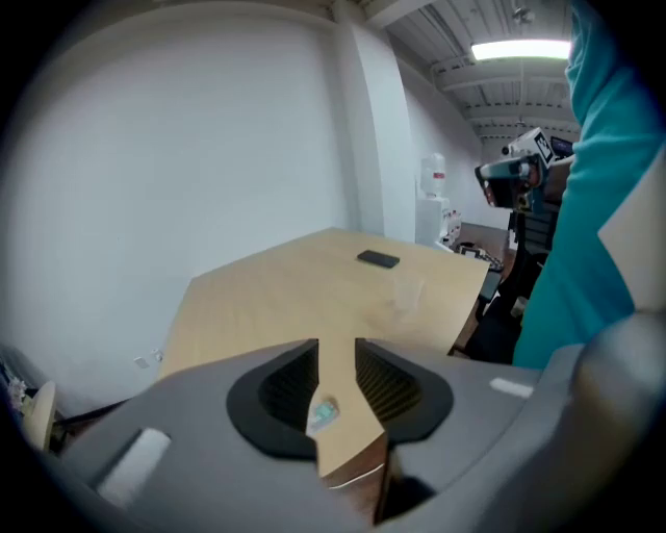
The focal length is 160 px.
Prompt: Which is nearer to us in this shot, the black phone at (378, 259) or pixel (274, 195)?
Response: the black phone at (378, 259)

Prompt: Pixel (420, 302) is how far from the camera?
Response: ~34.8 centimeters

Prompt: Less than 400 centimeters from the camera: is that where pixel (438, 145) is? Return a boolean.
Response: true

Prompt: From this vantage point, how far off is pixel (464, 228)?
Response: ~272.2 centimeters

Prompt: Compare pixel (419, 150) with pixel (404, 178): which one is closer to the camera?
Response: pixel (404, 178)

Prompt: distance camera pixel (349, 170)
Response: ~109.5 centimeters

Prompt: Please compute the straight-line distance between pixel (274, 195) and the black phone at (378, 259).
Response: ~72.3 centimeters

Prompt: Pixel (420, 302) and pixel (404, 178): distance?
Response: ~116.8 centimeters

